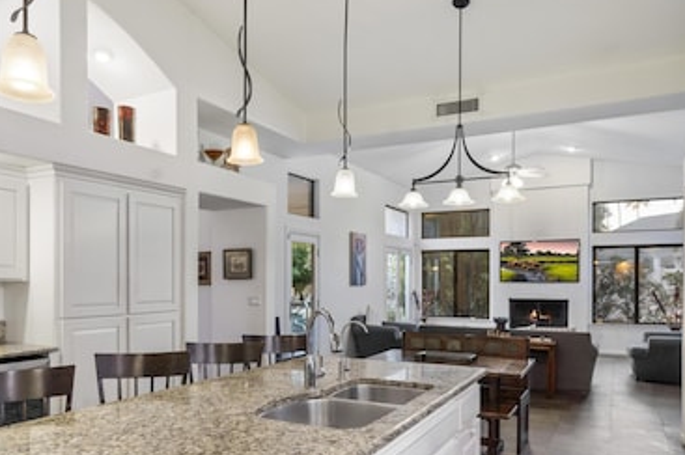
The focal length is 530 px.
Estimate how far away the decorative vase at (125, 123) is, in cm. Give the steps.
Edge pixels: (126, 105), (126, 141)
Physical size ≈ 29.5 cm
Apparent size = 141 - 105 = 36 px
Depth = focal length × physical size / apparent size = 530 × 29.5 / 36 = 434.3 cm
